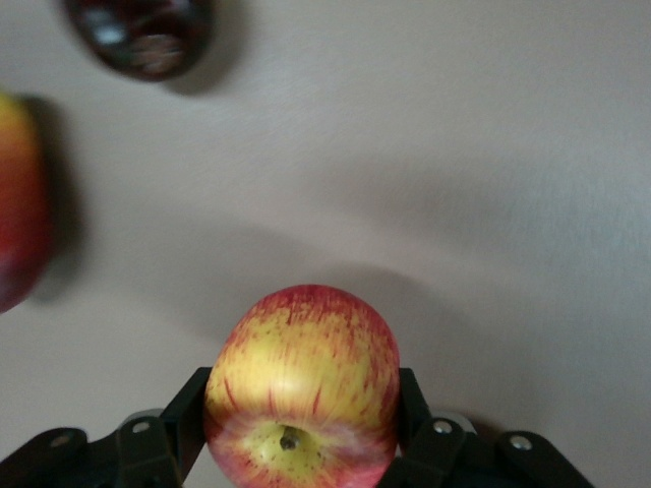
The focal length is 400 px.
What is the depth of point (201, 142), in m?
0.211
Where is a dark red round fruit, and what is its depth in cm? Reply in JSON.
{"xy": [142, 35], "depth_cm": 15.3}
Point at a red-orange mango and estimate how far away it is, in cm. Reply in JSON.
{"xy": [15, 202], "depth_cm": 19.0}
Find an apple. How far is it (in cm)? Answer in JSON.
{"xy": [301, 377], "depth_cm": 11.9}
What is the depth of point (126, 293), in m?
0.239
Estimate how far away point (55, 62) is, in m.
0.209
